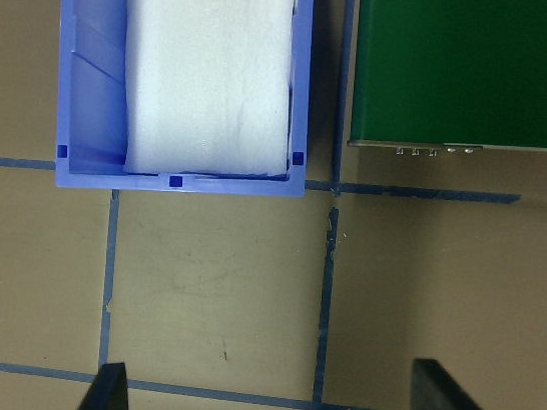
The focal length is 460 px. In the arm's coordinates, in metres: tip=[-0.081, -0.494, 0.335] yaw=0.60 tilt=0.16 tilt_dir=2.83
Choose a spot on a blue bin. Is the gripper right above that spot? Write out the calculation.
Blue bin: pixel (91, 101)
Going straight down, the gripper lands at: (275, 262)
Error right in the picture ≈ -0.158 m
Error up in the picture ≈ 0.155 m
Picture right, in the arm's axes = (cos(yaw), sin(yaw)) = (cos(0.60), sin(0.60)) = (0.825, 0.565)
Picture up, in the arm's axes = (-sin(yaw), cos(yaw)) = (-0.565, 0.825)
Move = error right × picture right + error up × picture up = -0.158 × (0.825, 0.565) + 0.155 × (-0.565, 0.825) = (-0.218, 0.039) m
New position = tip + move = (-0.081, -0.494) + (-0.218, 0.039) = (-0.299, -0.455) m
Distance to move = √((-0.218)² + 0.039²) = 0.221 m
Lined up (within 0.02 m)? 0.221 ≥ 0.02, so no
